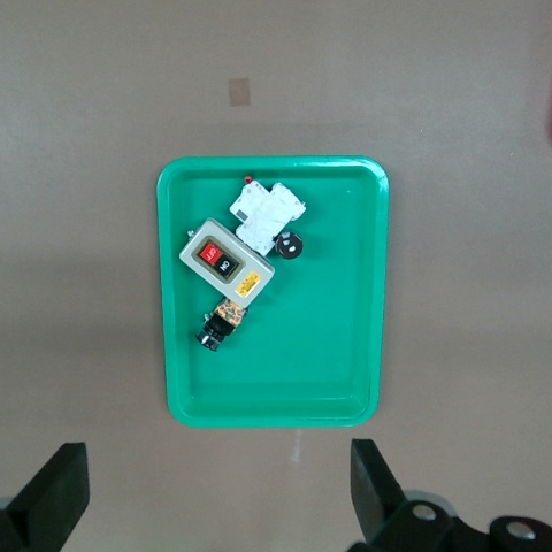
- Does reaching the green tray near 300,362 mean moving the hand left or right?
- right
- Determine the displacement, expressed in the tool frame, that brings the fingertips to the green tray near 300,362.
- 7.5 centimeters to the right, 8.0 centimeters down, 40.7 centimeters forward
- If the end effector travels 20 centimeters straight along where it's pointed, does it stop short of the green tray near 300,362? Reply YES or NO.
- YES
